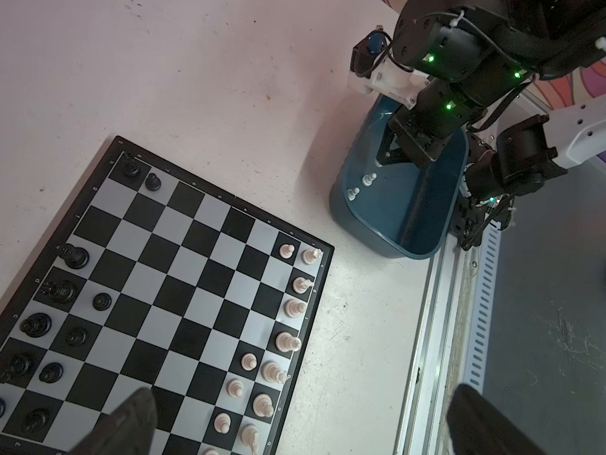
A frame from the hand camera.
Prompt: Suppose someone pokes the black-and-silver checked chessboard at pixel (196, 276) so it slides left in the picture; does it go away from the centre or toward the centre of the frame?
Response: Away from the centre

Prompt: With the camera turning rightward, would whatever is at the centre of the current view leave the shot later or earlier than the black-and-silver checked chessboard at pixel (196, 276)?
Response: Later

